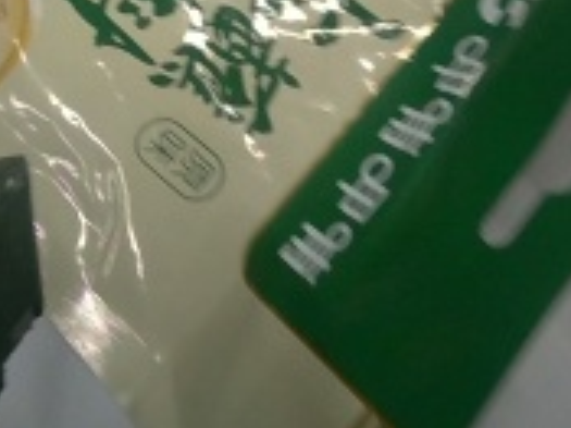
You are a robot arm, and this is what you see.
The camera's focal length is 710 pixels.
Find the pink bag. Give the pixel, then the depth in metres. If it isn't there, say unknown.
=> unknown
Locate a green header with one point. If it isn't there, say unknown.
=> (494, 178)
